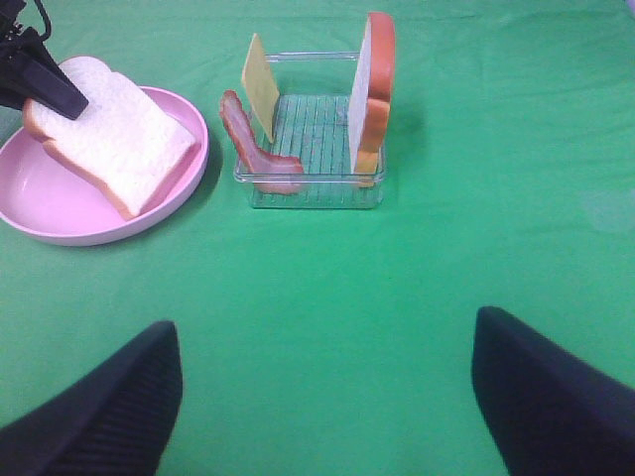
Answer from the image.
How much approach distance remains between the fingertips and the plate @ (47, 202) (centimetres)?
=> 36.2 cm forward.
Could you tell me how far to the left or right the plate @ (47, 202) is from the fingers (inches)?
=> Just about 10.0 in left.
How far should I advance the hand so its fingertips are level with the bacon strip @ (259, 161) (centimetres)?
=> Estimated 36.1 cm.
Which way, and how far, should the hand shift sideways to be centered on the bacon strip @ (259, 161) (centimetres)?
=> 5.2 cm left or so.
